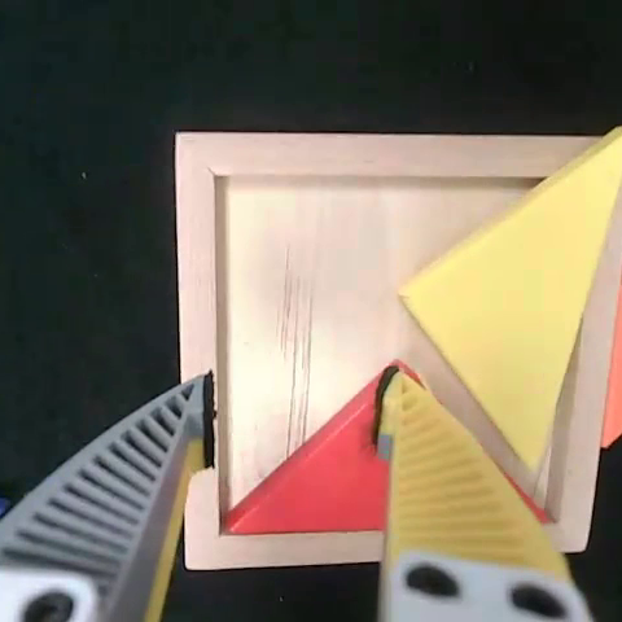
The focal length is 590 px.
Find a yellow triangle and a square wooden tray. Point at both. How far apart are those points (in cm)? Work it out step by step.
Yellow triangle: pixel (500, 303), depth ≈ 15.9 cm
Square wooden tray: pixel (303, 230), depth ≈ 15.1 cm
Offset across the image ≈ 5.7 cm
Depth offset = 15.9 - 15.1 = 0.8 cm
Straight-line distance = sqrt(offset across the image^2 + depth offset^2) = sqrt(5.7^2 + 0.8^2) = 5.8 cm
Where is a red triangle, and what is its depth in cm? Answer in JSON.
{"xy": [329, 485], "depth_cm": 16.1}
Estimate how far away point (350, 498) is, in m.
0.162
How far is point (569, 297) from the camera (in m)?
0.159
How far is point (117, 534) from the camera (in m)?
0.085
